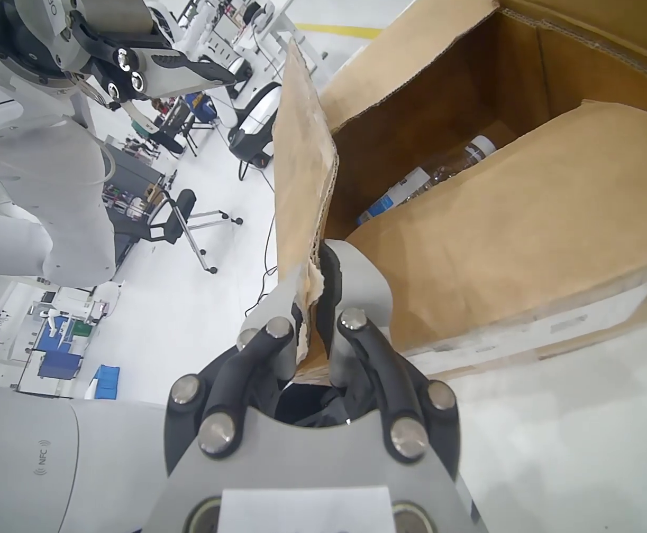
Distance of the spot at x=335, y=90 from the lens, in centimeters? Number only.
24.6
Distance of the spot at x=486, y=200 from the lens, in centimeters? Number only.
13.5
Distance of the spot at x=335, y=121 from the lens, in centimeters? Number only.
22.6
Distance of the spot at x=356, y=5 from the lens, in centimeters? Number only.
223.3
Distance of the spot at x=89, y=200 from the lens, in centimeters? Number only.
31.6
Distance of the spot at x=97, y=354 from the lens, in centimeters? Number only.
359.3
